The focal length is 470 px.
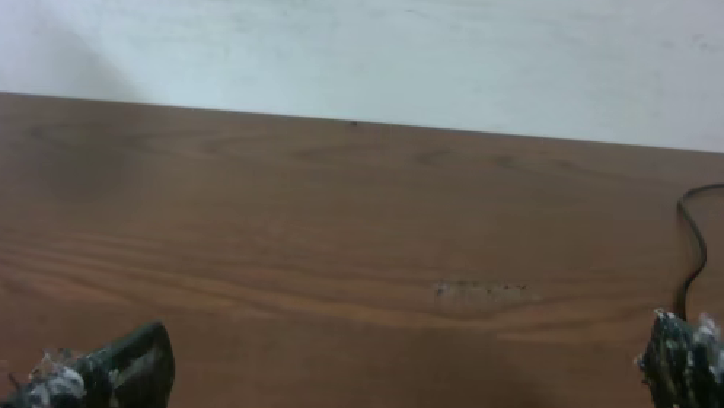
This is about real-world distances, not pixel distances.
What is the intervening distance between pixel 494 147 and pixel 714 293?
28.0cm

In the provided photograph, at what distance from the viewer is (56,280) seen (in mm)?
356

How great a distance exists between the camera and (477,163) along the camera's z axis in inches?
20.67

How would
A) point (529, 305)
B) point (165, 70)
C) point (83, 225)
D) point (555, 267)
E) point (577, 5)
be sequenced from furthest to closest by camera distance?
1. point (165, 70)
2. point (577, 5)
3. point (83, 225)
4. point (555, 267)
5. point (529, 305)

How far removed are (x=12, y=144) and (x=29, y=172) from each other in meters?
0.078

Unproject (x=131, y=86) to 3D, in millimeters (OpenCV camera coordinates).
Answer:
(-295, -151, 630)

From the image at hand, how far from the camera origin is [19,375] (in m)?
0.288

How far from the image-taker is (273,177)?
487mm

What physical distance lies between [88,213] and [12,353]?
0.500 ft

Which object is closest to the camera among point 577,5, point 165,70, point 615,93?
point 577,5

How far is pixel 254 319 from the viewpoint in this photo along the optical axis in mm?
326

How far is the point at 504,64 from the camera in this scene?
1.815 ft

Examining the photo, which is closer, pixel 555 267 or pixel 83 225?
pixel 555 267

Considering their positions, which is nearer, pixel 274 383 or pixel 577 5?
pixel 274 383

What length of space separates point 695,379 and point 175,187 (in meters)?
0.457

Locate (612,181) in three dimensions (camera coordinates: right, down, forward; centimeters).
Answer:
(27.8, -2.5, 50.2)

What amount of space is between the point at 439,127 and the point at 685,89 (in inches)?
11.92

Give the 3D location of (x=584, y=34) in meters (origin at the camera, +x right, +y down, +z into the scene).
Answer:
(0.258, -0.196, 0.524)

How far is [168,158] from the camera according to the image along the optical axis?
516mm

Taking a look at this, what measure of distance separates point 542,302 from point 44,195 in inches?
17.36

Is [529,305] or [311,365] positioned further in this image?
[529,305]

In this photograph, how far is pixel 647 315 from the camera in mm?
331

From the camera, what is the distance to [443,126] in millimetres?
605
